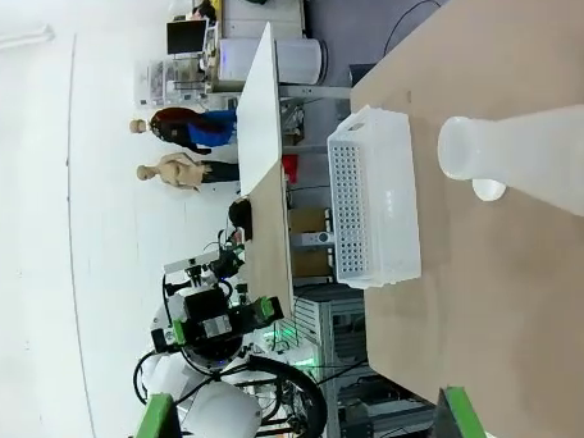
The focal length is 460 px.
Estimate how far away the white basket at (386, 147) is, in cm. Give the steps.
Actual span ≈ 28.0 cm
Opposite edges: (366, 106), (380, 285)
Span in the image = sqrt((380 - 366)^2 + (285 - 106)^2) = 180 px
Distance = focal length * actual span / span in the image = 460 * 28.0 / 180 = 71.6 cm
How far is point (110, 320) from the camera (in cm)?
431.5
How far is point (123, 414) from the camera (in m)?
4.36
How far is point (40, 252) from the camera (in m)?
4.05
